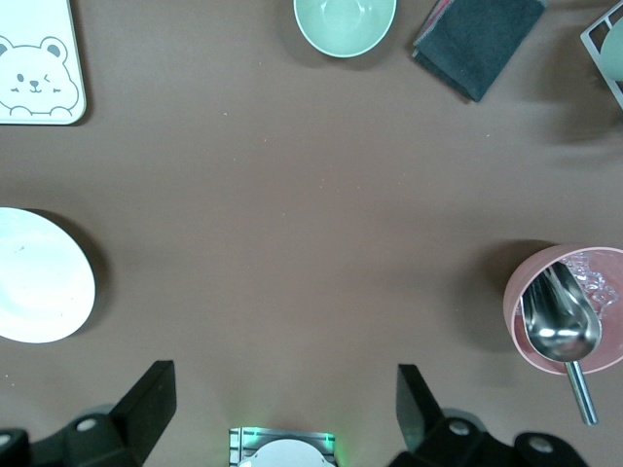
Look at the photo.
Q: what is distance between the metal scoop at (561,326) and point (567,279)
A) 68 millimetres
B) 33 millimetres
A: A) 68 millimetres
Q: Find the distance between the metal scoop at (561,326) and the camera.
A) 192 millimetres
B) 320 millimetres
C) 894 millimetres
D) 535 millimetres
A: D) 535 millimetres
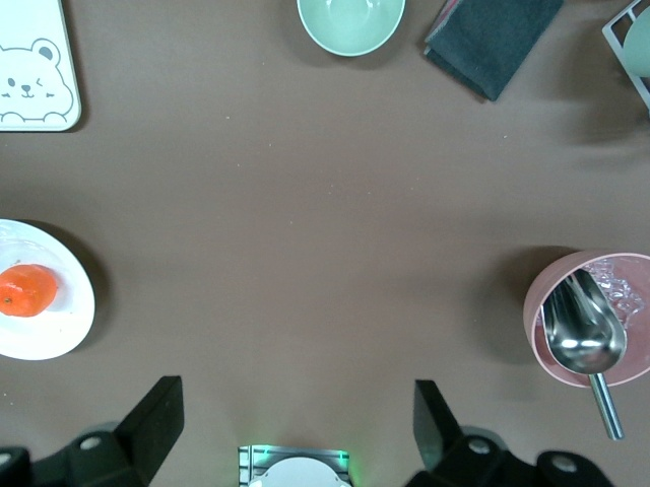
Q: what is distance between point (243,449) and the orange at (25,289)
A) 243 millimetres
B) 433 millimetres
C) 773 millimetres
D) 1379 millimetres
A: B) 433 millimetres
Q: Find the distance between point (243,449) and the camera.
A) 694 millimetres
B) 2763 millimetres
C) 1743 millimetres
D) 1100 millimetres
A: A) 694 millimetres
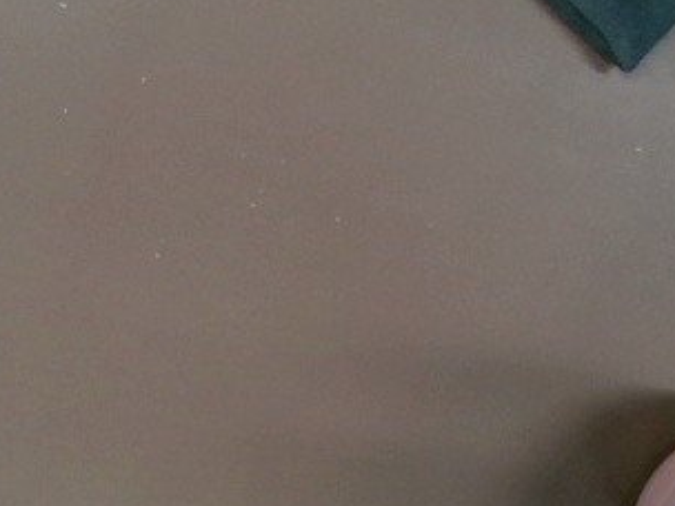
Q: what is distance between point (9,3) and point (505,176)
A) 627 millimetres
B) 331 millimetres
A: B) 331 millimetres
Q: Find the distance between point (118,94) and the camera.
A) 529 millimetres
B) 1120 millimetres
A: A) 529 millimetres
